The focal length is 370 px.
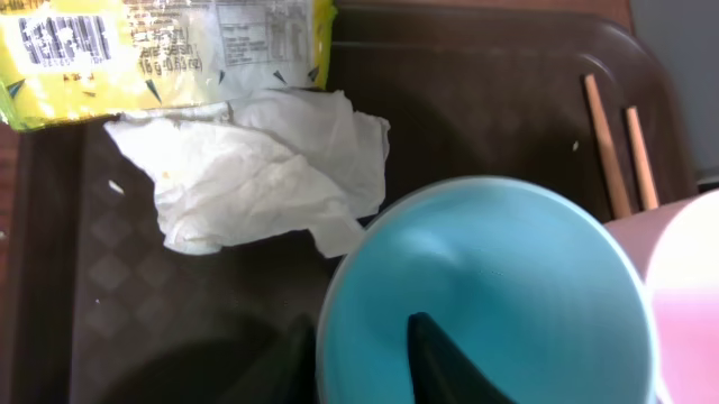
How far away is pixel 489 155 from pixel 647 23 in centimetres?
13.3

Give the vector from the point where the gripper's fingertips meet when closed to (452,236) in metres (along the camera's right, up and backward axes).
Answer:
(0.030, 0.023, -0.022)

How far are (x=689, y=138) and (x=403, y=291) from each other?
177mm

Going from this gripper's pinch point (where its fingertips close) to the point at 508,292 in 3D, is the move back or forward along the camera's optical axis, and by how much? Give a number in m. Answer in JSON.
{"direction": "forward", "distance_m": 0.021}

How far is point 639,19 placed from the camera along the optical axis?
21.3 cm

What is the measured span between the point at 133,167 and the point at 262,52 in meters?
0.073

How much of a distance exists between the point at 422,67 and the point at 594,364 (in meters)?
0.146

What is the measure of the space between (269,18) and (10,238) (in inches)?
5.01

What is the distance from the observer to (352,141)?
0.160 m

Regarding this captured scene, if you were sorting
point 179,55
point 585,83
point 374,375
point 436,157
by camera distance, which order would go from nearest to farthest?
point 374,375, point 179,55, point 436,157, point 585,83

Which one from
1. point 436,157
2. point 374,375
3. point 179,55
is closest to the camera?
point 374,375

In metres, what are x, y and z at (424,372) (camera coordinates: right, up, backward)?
(0.012, -0.034, -0.073)

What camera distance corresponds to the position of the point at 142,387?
5.44 inches

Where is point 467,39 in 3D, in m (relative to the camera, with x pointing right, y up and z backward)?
(0.055, 0.086, -0.192)

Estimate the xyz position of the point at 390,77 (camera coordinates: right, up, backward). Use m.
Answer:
(0.014, 0.062, -0.180)

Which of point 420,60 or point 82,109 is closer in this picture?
point 82,109

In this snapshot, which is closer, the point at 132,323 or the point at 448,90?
the point at 132,323

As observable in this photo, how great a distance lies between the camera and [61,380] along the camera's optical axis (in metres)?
0.135

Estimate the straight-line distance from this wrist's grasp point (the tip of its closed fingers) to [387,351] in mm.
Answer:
32

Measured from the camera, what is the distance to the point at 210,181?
14.1 cm

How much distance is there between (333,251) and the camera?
0.512 ft

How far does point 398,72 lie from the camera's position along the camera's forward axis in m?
0.181

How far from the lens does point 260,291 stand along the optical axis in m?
0.152

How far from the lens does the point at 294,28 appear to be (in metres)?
0.149

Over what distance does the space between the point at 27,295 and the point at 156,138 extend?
0.075 m

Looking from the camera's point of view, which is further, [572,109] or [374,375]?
[572,109]

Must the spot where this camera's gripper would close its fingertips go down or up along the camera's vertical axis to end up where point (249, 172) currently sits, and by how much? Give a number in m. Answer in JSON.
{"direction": "up", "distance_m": 0.046}
